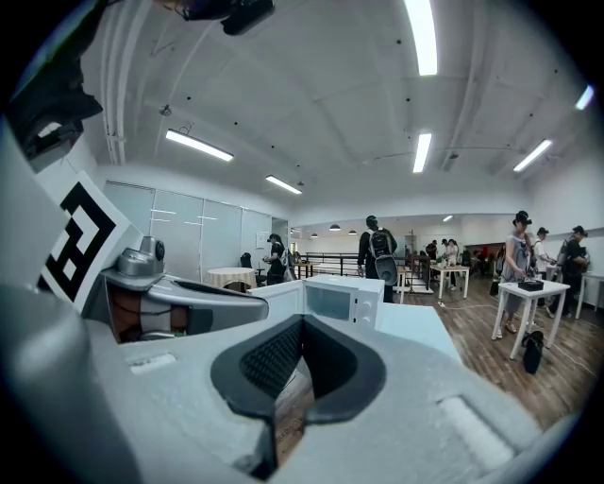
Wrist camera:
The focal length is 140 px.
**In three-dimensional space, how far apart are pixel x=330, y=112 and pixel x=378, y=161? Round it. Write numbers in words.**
One hundred ninety-two centimetres

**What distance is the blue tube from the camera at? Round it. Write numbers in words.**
Blue tube not found

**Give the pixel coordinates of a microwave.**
x=344, y=302

